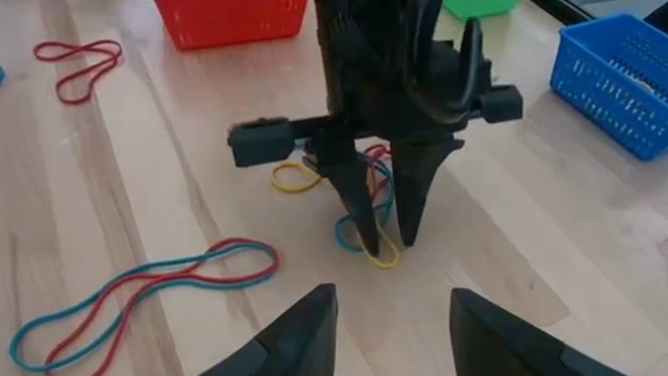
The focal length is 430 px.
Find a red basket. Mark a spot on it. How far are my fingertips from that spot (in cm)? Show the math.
Where the fingertips would meet: at (399, 301), depth ≈ 10.9 cm
Red basket: at (214, 15), depth ≈ 39.1 cm
Forward = object depth − fingertip depth = 39.1 − 10.9 = 28.2 cm
Right of the fingertips ≈ -14.1 cm
Down from the fingertips ≈ -21.3 cm
Straight-line distance = √(forward² + right² + down²) = √(28.2² + (-14.1)² + (-21.3)²) = 38.0 cm
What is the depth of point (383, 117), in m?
0.235
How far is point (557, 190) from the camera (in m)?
0.357
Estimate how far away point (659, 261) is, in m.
0.322
